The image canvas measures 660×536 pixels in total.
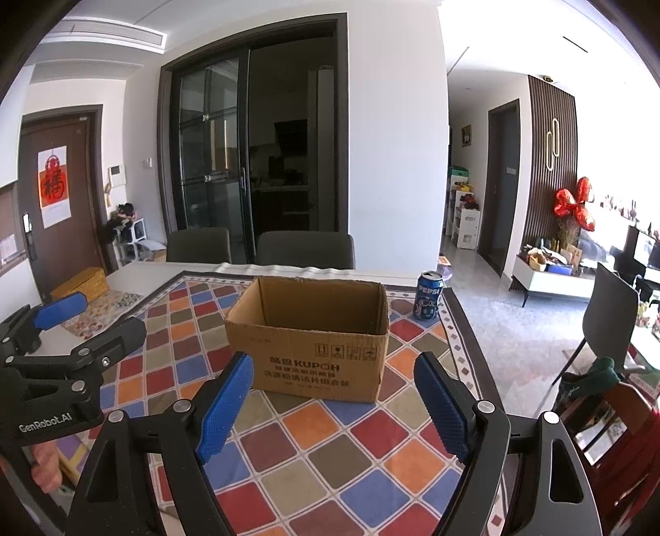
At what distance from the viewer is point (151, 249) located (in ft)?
5.735

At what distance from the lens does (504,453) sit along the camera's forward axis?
0.053m

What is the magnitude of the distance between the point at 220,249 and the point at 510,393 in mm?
1729

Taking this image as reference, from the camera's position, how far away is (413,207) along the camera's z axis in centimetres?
144.1

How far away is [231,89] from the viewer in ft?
4.408

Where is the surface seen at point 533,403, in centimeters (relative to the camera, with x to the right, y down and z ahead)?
(116.8, 69.9, 102.1)

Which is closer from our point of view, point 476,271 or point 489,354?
point 489,354

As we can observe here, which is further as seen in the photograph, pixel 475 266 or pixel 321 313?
pixel 475 266

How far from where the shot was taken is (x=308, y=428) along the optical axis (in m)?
0.337

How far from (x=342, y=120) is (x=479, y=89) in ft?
8.770

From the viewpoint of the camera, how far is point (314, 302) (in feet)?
1.526

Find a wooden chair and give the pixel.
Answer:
(620, 412)

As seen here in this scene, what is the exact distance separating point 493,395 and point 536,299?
2.481 meters

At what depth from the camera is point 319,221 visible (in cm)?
181.0

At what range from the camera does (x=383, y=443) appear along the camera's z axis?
1.017 ft

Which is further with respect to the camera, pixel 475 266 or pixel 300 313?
pixel 475 266

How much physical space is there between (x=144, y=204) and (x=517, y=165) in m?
3.854

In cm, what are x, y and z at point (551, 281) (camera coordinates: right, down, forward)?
(202.5, -2.0, 171.7)
